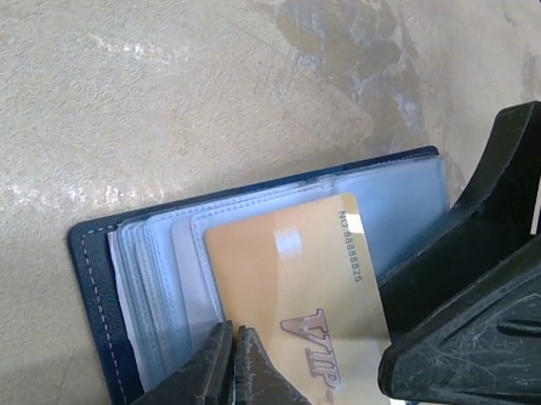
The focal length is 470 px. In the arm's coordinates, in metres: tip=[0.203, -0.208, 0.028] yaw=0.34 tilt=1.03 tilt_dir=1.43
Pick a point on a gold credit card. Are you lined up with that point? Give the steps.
Gold credit card: pixel (294, 269)
Where the gripper would land if lowered vertically: (200, 329)
Offset right in the image ~ 0.023 m
Offset up in the image ~ 0.022 m
Image right, in the arm's axes = (cos(yaw), sin(yaw)) = (cos(0.34), sin(0.34)) = (0.943, 0.333)
Image up, in the arm's axes = (-sin(yaw), cos(yaw)) = (-0.333, 0.943)
Move = offset right * image right + offset up * image up = 0.023 * (0.943, 0.333) + 0.022 * (-0.333, 0.943) = (0.014, 0.028) m
Goal = tip + move = (0.203, -0.208) + (0.014, 0.028) = (0.217, -0.180) m
Distance to move = sqrt(0.014**2 + 0.028**2) = 0.031 m
Lined up (within 0.02 m)? 0.031 >= 0.02, so no
